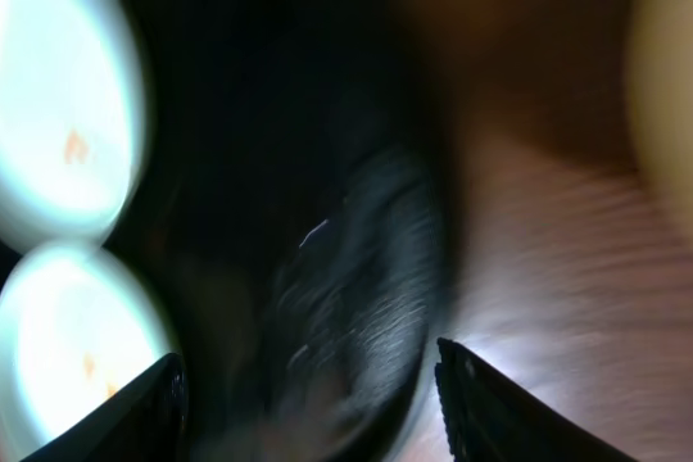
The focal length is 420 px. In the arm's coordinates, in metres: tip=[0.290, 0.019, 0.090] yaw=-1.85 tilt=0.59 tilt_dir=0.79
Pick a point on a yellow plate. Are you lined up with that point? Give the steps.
Yellow plate: at (684, 116)
Where the gripper would land: (419, 278)
Error right in the picture: about 0.080 m
Error up in the picture: about 0.065 m
Picture right, in the arm's axes = (cos(yaw), sin(yaw)) = (cos(-1.85), sin(-1.85)) = (-0.276, -0.961)
Picture up, in the arm's axes = (-sin(yaw), cos(yaw)) = (0.961, -0.276)
Move = error right * picture right + error up * picture up = 0.080 * (-0.276, -0.961) + 0.065 * (0.961, -0.276) = (0.040, -0.095) m
Goal = tip + move = (0.290, 0.019) + (0.040, -0.095) = (0.330, -0.076) m
Length of the move = sqrt(0.040^2 + (-0.095)^2) = 0.103 m
Lined up (within 0.02 m)? 0.103 >= 0.02, so no
